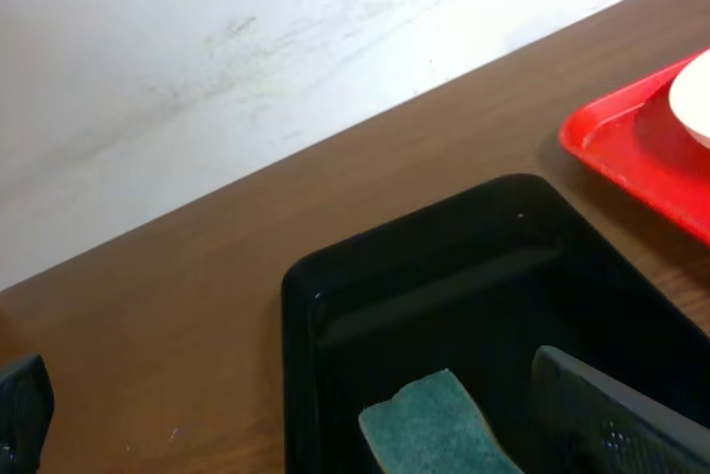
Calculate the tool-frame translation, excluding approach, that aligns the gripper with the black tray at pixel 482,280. Right 12.3 centimetres / down 11.0 centimetres
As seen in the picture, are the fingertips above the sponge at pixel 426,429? Yes
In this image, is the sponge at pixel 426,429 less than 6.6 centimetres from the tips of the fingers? No
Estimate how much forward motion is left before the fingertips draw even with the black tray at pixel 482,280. Approximately 19.1 centimetres
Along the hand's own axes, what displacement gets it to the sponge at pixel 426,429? Right 6.3 centimetres / down 12.2 centimetres / forward 8.6 centimetres
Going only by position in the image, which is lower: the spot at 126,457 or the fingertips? The spot at 126,457
